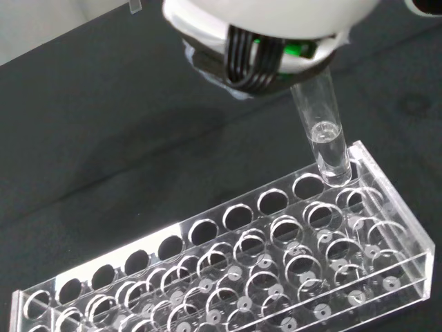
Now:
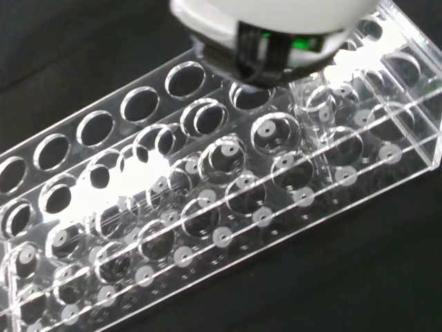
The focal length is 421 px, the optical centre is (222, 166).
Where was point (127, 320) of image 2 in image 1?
out of view
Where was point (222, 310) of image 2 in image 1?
out of view
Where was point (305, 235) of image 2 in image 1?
out of view
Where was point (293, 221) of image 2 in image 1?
out of view
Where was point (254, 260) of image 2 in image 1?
out of view
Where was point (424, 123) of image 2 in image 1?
[415, 269]
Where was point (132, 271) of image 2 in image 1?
out of view
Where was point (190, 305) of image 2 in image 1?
out of view
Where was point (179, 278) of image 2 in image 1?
out of view
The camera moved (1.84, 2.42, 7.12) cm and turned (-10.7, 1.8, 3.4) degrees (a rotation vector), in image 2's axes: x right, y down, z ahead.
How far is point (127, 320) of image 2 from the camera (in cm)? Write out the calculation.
In image 1: out of view, so can't triangulate
Estimated depth: about 22.9 cm
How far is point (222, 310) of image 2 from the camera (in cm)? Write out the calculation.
In image 1: out of view, so can't triangulate
Estimated depth: about 21.5 cm
